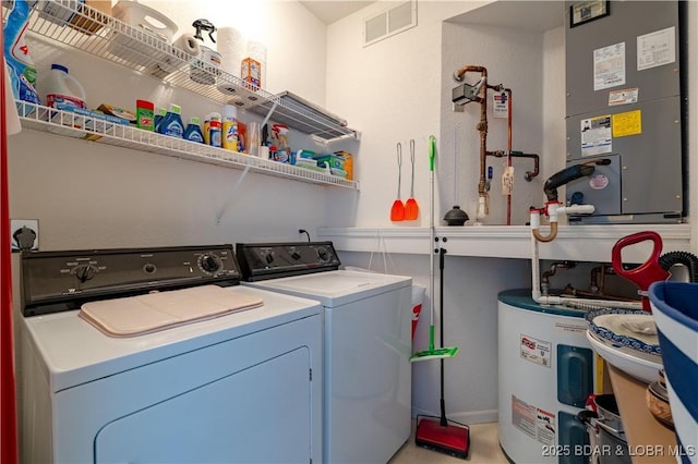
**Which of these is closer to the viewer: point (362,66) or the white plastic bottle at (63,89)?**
the white plastic bottle at (63,89)

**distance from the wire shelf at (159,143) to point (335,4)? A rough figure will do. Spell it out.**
one hundred fifty-two centimetres

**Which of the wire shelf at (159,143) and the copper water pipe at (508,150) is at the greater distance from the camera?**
the copper water pipe

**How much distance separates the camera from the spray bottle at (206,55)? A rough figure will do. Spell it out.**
one hundred forty-eight centimetres

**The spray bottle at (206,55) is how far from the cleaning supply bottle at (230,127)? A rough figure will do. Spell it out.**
twenty-nine centimetres

